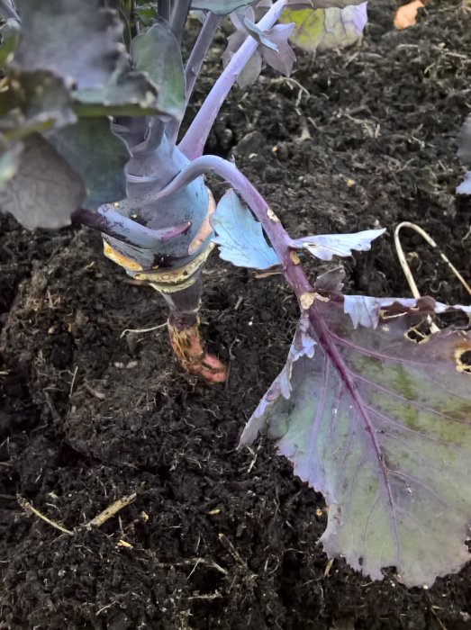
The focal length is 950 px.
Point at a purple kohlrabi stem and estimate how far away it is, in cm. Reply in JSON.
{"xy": [256, 208], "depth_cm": 56.7}
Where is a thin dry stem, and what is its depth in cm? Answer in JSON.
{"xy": [112, 510], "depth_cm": 72.8}
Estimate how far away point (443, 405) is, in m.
0.58
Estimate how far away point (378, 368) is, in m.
0.59
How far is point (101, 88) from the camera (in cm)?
42.7
